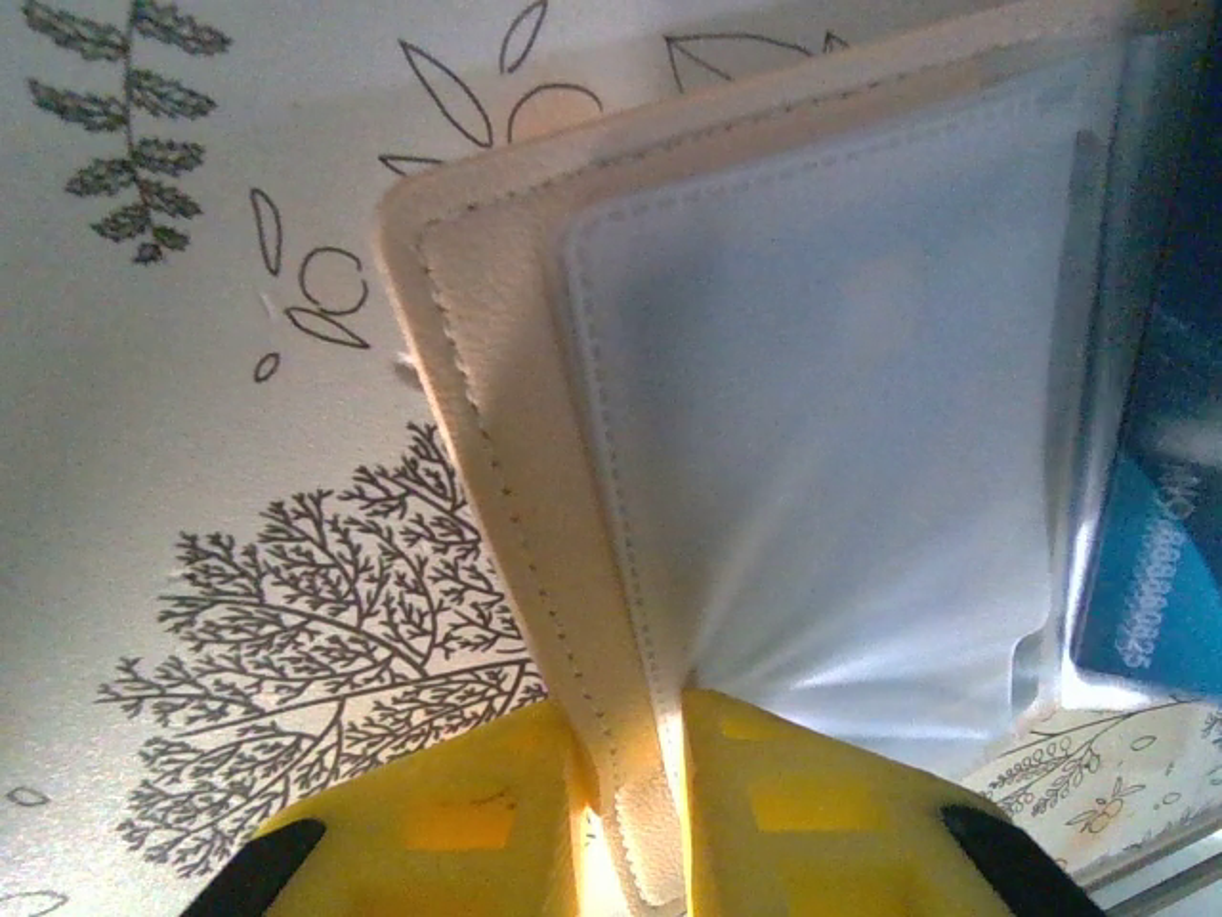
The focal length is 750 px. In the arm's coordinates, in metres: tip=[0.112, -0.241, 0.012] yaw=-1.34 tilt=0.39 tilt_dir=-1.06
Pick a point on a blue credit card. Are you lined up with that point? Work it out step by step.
Blue credit card: pixel (1152, 621)
Spot straight below the gripper: (631, 732)
Offset right in the picture ≈ 0.067 m
Offset up in the picture ≈ 0.009 m
Picture right, in the arm's axes = (cos(yaw), sin(yaw)) = (cos(-1.34), sin(-1.34)) = (0.229, -0.973)
Picture up, in the arm's axes = (-sin(yaw), cos(yaw)) = (0.973, 0.229)
Move = offset right × picture right + offset up × picture up = 0.067 × (0.229, -0.973) + 0.009 × (0.973, 0.229) = (0.024, -0.063) m
New position = tip + move = (0.112, -0.241) + (0.024, -0.063) = (0.136, -0.304) m
Distance to move = √(0.024² + (-0.063)²) = 0.067 m
Lined up (within 0.02 m)? 0.067 ≥ 0.02, so no
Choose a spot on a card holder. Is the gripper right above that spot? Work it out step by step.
Card holder: pixel (722, 325)
Spot straight below the gripper: (631, 732)
Offset right in the picture ≈ 0.006 m
Offset up in the picture ≈ 0.052 m
Picture right, in the arm's axes = (cos(yaw), sin(yaw)) = (cos(-1.34), sin(-1.34)) = (0.229, -0.973)
Picture up, in the arm's axes = (-sin(yaw), cos(yaw)) = (0.973, 0.229)
Move = offset right × picture right + offset up × picture up = 0.006 × (0.229, -0.973) + 0.052 × (0.973, 0.229) = (0.052, 0.006) m
New position = tip + move = (0.112, -0.241) + (0.052, 0.006) = (0.164, -0.235) m
Distance to move = √(0.052² + 0.006²) = 0.052 m
Lined up (within 0.02 m)? 0.052 ≥ 0.02, so no
